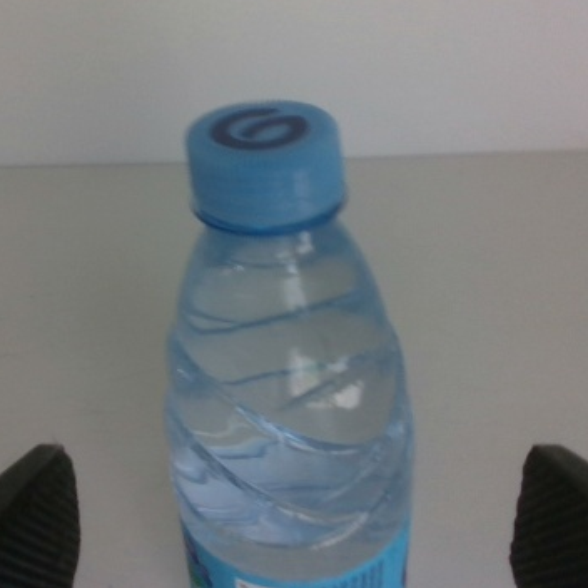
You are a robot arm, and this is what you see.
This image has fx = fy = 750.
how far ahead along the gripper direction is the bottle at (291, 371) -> 4.5 cm or so.
